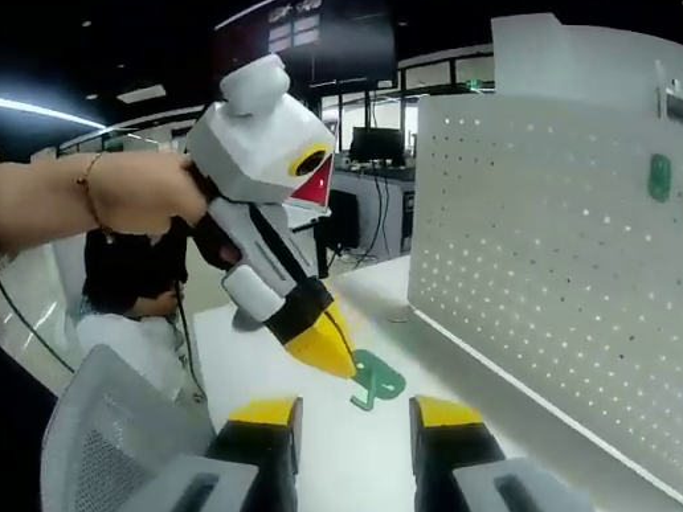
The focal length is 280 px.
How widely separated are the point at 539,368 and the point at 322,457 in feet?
0.954

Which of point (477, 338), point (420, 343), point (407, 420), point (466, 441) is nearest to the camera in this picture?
point (466, 441)

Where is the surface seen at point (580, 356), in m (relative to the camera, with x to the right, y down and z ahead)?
(0.277, 0.114, 0.221)

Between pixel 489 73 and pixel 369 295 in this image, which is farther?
pixel 489 73

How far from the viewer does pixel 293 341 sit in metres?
0.157

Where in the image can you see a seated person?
(143, 293)

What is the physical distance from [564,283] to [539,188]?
11.1cm

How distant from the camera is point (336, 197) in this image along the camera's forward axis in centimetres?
273.3

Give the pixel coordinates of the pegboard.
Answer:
[573,273]

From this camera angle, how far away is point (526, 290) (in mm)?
289

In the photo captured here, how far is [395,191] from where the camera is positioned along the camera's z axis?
2241mm

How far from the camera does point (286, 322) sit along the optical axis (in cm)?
15.2

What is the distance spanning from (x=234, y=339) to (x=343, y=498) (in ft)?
1.042

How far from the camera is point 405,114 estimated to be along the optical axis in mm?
4210

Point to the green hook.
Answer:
(375, 379)

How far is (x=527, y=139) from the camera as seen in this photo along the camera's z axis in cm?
24.4

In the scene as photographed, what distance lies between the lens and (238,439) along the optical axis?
67 millimetres

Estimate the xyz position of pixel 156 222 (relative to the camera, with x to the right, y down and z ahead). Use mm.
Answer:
(-124, -23, 158)

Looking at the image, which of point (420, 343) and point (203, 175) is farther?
point (420, 343)

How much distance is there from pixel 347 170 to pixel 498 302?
2757mm
